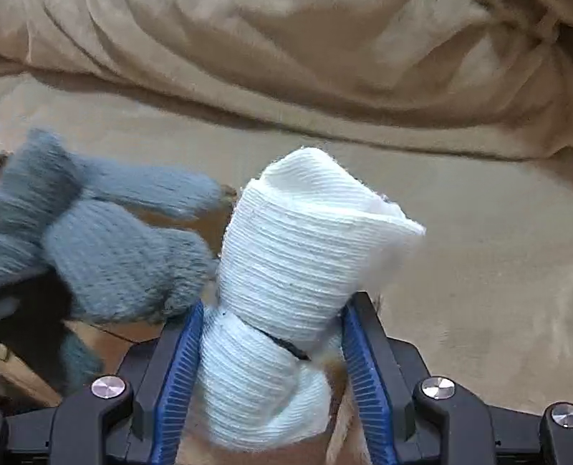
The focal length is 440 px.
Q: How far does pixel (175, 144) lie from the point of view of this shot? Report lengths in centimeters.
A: 35.7
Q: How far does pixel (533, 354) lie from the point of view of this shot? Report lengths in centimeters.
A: 22.0
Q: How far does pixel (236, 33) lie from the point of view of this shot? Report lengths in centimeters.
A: 31.6
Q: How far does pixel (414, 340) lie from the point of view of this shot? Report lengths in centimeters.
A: 23.7
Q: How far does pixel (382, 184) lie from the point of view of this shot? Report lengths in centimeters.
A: 31.6
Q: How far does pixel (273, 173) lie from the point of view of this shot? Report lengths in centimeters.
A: 11.7
